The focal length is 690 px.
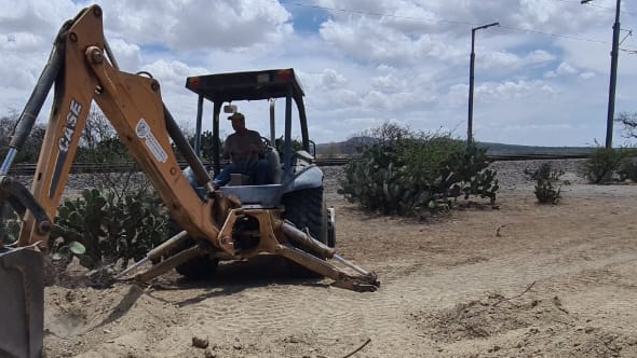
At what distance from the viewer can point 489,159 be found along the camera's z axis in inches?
717

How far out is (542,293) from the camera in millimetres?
6735

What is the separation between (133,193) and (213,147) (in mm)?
1148

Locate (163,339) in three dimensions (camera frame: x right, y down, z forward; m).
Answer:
(-1.05, 1.08, 4.53)

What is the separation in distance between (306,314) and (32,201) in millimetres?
2380

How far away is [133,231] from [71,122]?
3.56 m

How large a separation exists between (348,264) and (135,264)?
2.19 metres

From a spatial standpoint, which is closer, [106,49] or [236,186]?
[106,49]

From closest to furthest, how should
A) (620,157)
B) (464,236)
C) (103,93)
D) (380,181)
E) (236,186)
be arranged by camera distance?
(103,93)
(236,186)
(464,236)
(380,181)
(620,157)

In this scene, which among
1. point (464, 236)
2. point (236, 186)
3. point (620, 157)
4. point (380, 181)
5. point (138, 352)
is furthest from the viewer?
point (620, 157)

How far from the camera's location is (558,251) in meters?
10.3

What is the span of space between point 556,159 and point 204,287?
26.5 metres

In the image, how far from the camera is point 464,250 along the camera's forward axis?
10.6 meters

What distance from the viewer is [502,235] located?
12502 mm

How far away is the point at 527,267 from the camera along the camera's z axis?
8.91 meters

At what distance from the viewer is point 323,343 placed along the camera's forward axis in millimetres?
4441

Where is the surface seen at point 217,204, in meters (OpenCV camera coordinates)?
(-1.00, 0.25, 6.70)

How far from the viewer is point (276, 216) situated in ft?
23.6

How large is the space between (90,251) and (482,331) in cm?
473

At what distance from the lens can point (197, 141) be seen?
25.3 ft

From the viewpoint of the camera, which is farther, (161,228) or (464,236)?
(464,236)

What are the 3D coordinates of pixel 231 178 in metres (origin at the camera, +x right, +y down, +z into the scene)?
(-1.03, 0.00, 8.03)

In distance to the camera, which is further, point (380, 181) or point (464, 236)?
point (380, 181)
